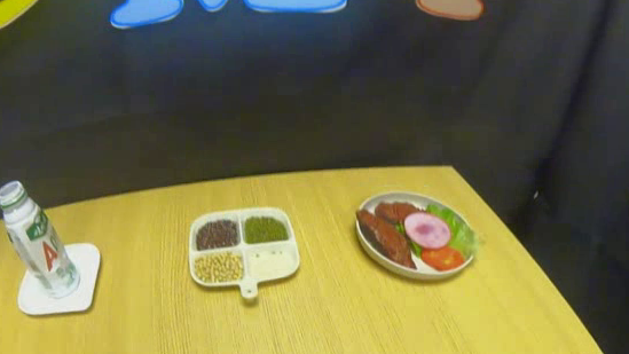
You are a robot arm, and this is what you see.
camera to the point at (628, 105) distance pls
[A] 22 inches
[B] 10 inches
[C] 5 inches
[D] 2 inches
Answer: A
between the point at (307, 160) and the point at (319, 306) which is further from camera
[A] the point at (319, 306)
[B] the point at (307, 160)
Answer: B
What's the range from the camera to the point at (482, 118)?
[A] 60 inches
[B] 29 inches
[C] 258 inches
[D] 124 inches
Answer: B
Need depth of the point at (610, 131) from the camera.
[A] 24 inches
[B] 50 inches
Answer: A
i need the depth for the point at (495, 112)
[A] 29 inches
[B] 50 inches
[C] 16 inches
Answer: A
At what distance from the camera does the point at (478, 100) appear?
[A] 53 inches
[B] 28 inches
[C] 193 inches
[D] 101 inches
Answer: B
dist the point at (628, 105) to the point at (307, 160)?
[A] 27 inches
[B] 50 inches
[C] 92 inches
[D] 168 inches
Answer: A
